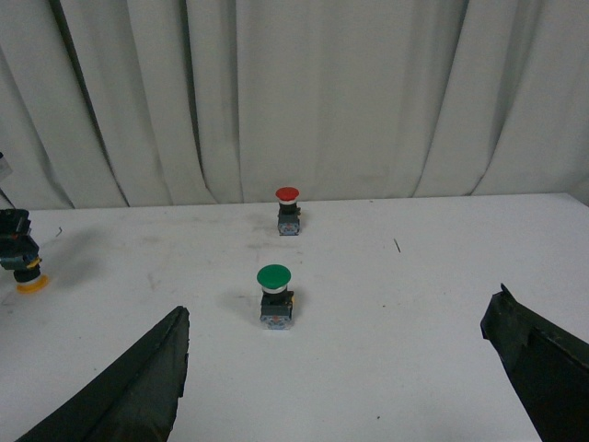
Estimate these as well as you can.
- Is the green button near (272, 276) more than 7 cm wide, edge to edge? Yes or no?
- No
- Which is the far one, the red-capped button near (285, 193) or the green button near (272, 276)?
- It would be the red-capped button.
